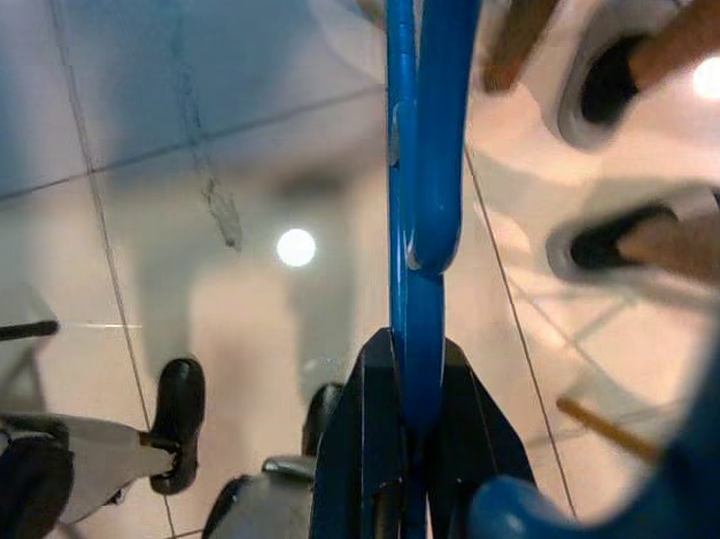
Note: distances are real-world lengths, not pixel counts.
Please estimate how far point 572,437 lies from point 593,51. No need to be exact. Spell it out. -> Fifty-six centimetres
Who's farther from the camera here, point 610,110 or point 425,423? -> Point 610,110
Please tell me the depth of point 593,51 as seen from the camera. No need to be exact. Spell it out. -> Sixty-seven centimetres
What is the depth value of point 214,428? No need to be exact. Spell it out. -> Seventy centimetres
